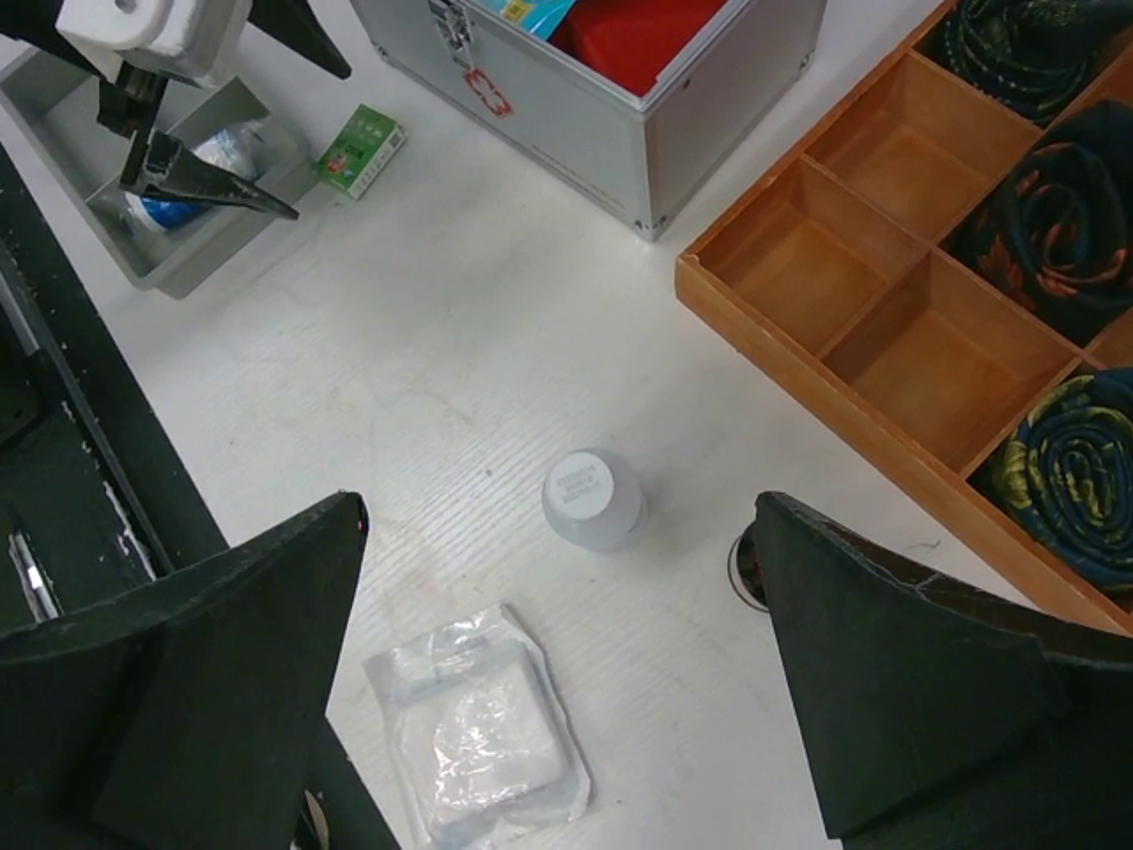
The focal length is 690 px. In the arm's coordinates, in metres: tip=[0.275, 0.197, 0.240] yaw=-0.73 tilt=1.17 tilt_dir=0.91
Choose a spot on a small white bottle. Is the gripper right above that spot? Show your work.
Small white bottle: at (592, 491)
Going straight down, the gripper lands at: (624, 577)
Gap right in the picture ≈ -0.006 m
Gap up in the picture ≈ 0.028 m
Picture right, in the arm's axes = (cos(yaw), sin(yaw)) = (cos(-0.73), sin(-0.73)) = (0.745, -0.667)
Picture up, in the arm's axes = (-sin(yaw), cos(yaw)) = (0.667, 0.745)
Move = gap right · picture right + gap up · picture up = -0.006 · (0.745, -0.667) + 0.028 · (0.667, 0.745) = (0.014, 0.025) m
Goal = tip + move = (0.275, 0.197) + (0.014, 0.025) = (0.289, 0.222) m
Distance to move = √(0.014² + 0.025²) = 0.029 m
Lined up (within 0.02 m)? 0.029 ≥ 0.02, so no
